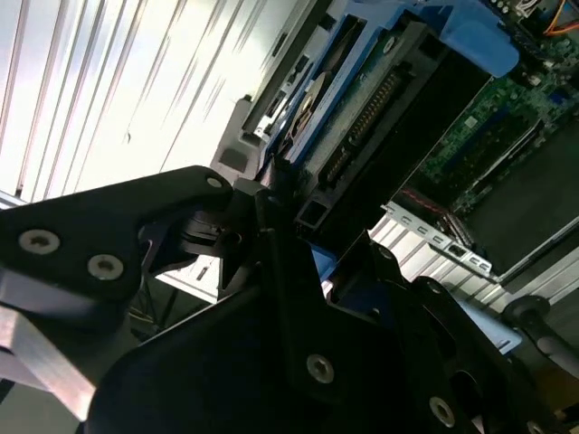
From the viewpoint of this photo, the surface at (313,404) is 0.06 meters away.
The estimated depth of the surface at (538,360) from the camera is 1.96 meters.
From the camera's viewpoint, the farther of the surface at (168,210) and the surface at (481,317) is the surface at (481,317).
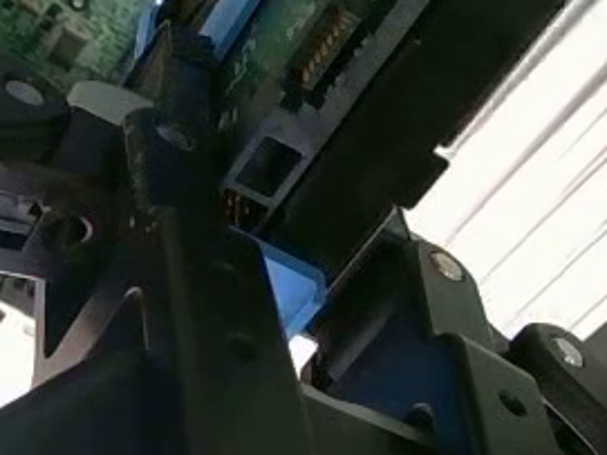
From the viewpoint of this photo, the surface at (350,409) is 0.10 meters away.
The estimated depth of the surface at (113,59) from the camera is 0.48 meters.
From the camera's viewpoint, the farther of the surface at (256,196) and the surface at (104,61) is the surface at (104,61).
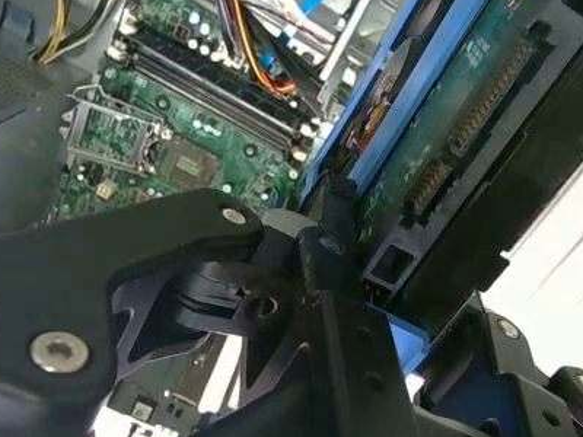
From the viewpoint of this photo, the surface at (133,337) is 0.10 meters away.
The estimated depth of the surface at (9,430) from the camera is 0.07 meters.
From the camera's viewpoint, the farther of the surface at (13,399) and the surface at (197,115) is the surface at (197,115).
